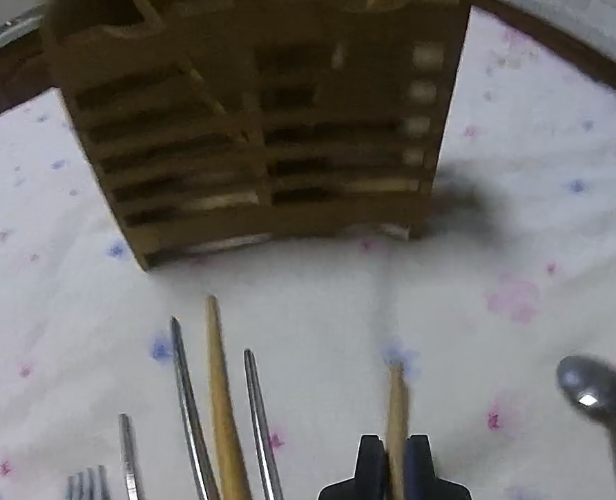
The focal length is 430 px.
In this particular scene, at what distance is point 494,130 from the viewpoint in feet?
0.868

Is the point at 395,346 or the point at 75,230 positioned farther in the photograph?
the point at 75,230

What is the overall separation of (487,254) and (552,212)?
0.057 meters

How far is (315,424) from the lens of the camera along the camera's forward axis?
5.75 inches

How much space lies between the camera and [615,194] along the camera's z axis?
22.0 cm

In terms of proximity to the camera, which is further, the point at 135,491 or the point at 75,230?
the point at 75,230

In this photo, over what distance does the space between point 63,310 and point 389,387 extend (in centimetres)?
16.1

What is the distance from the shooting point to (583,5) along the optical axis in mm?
395

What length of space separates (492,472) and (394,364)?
55 mm

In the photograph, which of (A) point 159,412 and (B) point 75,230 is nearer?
(A) point 159,412

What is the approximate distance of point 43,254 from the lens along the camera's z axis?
8.69 inches

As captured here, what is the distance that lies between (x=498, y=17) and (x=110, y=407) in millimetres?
681

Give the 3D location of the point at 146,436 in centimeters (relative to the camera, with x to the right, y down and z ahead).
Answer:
(-6.4, 6.6, 14.6)

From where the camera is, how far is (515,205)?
0.704 ft

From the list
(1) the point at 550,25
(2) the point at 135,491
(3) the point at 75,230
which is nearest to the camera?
(2) the point at 135,491

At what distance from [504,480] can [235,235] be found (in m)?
0.153

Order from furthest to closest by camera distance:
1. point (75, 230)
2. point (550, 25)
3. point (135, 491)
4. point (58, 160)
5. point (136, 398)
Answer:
point (550, 25) > point (58, 160) > point (75, 230) > point (136, 398) > point (135, 491)

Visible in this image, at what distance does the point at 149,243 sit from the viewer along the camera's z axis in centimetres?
19.8

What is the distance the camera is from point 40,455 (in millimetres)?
142

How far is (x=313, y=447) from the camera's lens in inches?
5.52

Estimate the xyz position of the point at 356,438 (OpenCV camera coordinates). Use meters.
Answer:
(0.016, 0.065, 0.140)

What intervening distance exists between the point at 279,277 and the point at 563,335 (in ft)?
0.416

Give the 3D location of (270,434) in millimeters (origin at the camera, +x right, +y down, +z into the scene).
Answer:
(-15, 64, 145)
